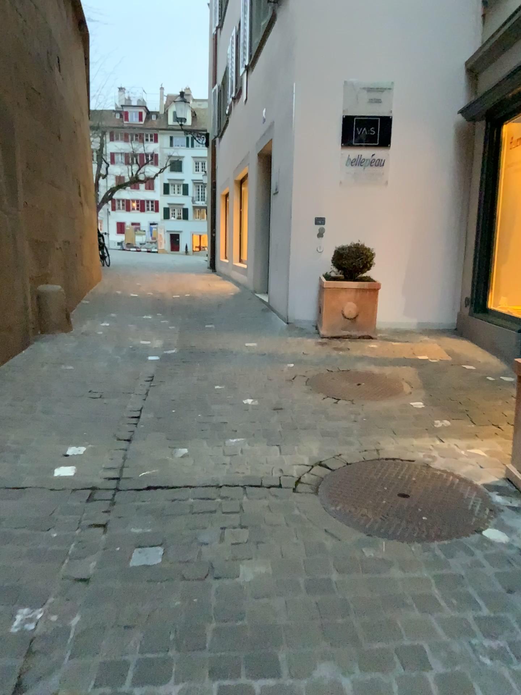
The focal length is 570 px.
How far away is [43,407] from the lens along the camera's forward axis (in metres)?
3.53

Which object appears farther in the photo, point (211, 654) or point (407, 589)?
point (407, 589)

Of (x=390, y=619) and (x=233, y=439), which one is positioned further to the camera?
(x=233, y=439)

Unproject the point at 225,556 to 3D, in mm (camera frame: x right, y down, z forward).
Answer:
(-123, 777, 2061)

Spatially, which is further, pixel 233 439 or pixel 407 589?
pixel 233 439

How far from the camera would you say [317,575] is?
6.38ft

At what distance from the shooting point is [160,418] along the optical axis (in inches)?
134

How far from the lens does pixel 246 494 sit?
8.29 ft

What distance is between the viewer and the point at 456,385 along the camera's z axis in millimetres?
4008

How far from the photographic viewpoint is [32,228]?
490 cm

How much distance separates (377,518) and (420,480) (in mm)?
428

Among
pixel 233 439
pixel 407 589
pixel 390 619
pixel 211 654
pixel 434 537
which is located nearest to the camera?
pixel 211 654

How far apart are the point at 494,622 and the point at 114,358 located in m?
3.57

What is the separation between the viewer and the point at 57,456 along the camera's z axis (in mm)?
2863

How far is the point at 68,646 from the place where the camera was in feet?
5.39

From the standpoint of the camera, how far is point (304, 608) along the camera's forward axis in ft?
5.84

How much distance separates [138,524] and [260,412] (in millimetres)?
1347

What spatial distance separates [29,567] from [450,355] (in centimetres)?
373

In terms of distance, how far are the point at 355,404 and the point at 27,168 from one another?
3.31 metres

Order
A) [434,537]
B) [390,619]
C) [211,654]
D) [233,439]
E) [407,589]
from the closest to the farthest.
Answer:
[211,654]
[390,619]
[407,589]
[434,537]
[233,439]

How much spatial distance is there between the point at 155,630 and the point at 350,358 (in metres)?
3.29

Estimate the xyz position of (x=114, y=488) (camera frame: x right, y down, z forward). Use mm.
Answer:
(-648, 663, 2561)

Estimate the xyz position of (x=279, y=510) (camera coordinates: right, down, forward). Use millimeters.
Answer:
(83, 707, 2385)
